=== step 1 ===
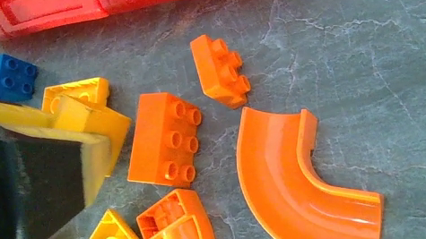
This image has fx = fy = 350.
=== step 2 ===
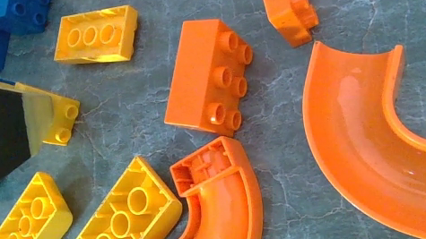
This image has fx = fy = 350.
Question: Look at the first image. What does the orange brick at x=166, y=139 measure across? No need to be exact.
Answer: about 4 cm

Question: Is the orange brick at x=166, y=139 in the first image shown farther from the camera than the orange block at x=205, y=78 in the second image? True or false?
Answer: true

